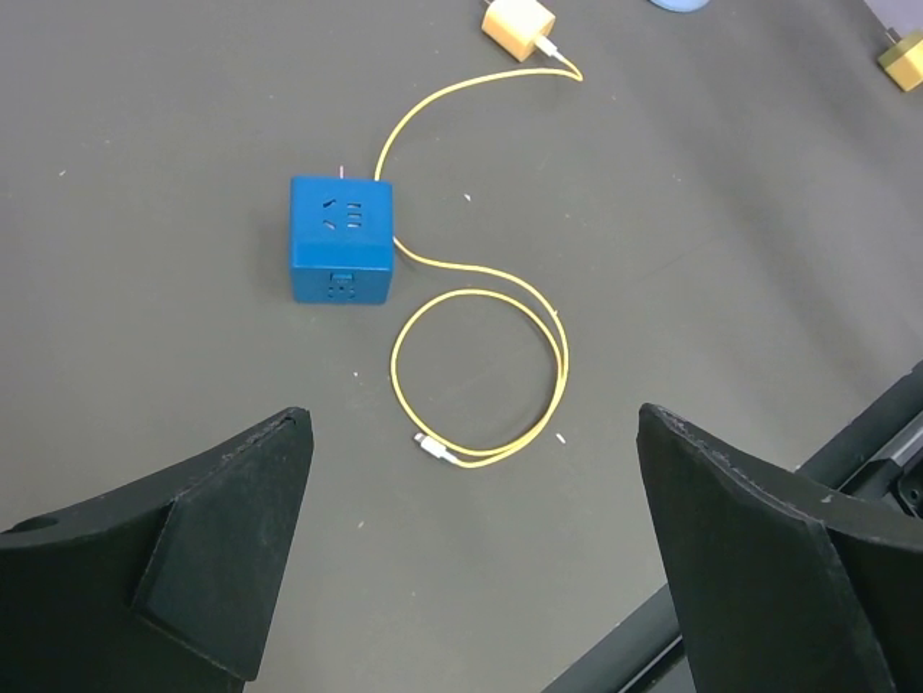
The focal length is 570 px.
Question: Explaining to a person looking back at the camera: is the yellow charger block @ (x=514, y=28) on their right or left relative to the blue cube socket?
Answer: left

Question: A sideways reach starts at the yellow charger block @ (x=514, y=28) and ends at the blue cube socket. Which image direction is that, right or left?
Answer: left

